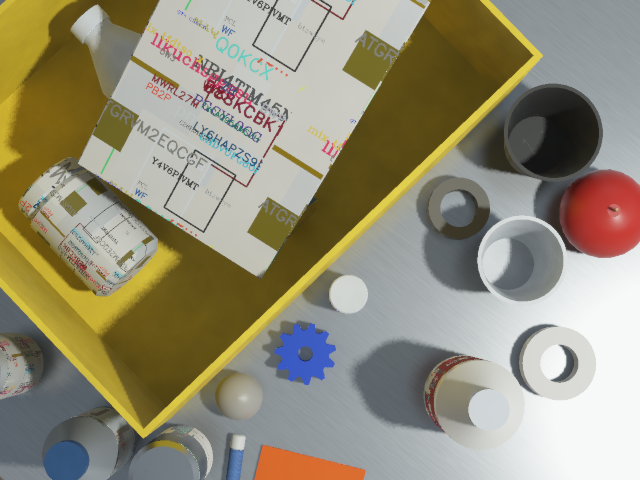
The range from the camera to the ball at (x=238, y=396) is 1.040 m.
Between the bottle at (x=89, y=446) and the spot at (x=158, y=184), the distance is 0.200 m.
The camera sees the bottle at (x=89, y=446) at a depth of 0.930 m.
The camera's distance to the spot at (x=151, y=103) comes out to 0.937 m.
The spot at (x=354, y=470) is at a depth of 1.073 m.
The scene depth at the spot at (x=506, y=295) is 1.033 m.
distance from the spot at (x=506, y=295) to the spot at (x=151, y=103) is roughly 0.326 m
